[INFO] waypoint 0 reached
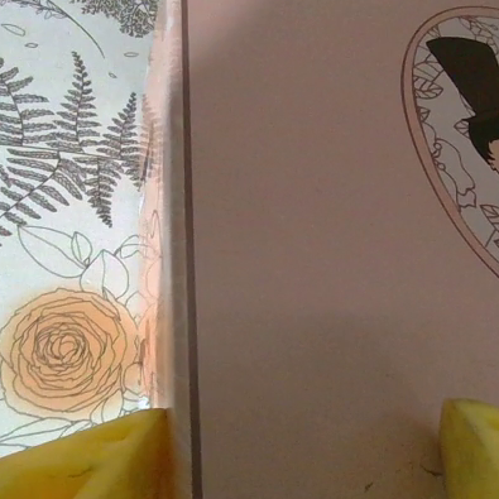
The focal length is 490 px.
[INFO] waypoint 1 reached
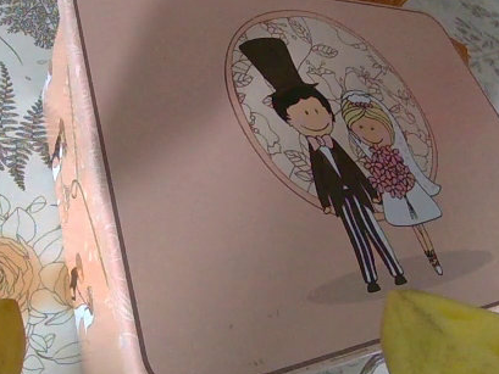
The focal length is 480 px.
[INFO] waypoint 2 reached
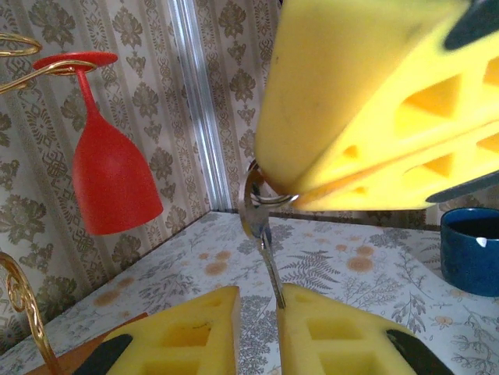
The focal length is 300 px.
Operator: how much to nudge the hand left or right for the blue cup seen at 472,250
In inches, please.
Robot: 10 to the right
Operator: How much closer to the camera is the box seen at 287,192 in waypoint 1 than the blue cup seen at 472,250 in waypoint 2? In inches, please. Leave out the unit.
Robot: 7
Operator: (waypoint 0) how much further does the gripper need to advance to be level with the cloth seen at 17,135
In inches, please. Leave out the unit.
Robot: 4
